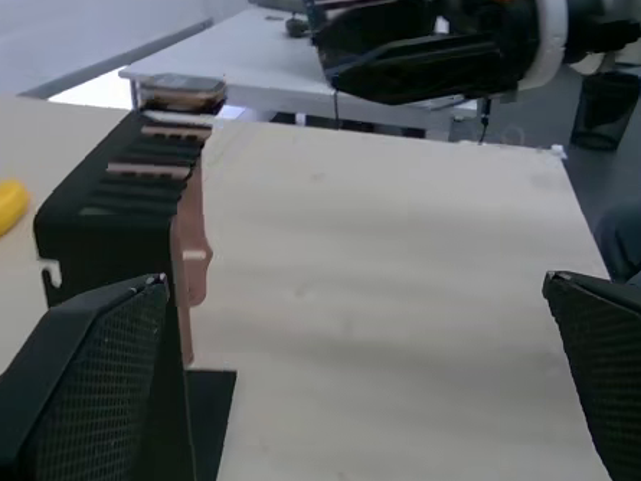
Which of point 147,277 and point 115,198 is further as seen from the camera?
point 115,198

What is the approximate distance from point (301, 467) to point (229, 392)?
65 millimetres

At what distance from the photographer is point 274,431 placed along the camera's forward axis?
0.323 meters

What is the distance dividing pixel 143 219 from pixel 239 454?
0.165 m

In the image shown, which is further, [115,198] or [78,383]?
[115,198]

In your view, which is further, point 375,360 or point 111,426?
point 375,360

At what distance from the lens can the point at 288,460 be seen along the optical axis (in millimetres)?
306

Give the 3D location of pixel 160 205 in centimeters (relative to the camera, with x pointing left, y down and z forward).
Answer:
(5.9, -1.3, 20.6)

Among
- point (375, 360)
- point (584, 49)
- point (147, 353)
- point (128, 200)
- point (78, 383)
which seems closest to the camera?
point (78, 383)

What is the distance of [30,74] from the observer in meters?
0.971

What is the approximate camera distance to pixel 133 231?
0.198m

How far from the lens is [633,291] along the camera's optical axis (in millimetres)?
85

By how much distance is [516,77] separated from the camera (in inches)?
11.34

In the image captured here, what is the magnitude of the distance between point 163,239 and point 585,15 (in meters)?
0.249

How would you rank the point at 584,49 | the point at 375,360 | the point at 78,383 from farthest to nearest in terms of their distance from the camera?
the point at 375,360 → the point at 584,49 → the point at 78,383

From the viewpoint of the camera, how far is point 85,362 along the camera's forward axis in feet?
0.226

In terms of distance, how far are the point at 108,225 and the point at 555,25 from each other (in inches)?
9.12

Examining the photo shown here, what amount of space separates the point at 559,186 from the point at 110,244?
22.38 inches

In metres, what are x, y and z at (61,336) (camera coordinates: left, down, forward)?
(0.033, 0.012, 0.071)

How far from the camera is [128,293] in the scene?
0.088m

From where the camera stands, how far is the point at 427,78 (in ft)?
0.886

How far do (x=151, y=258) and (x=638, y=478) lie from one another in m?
0.166

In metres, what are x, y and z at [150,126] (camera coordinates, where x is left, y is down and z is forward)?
(0.075, -0.050, 0.246)
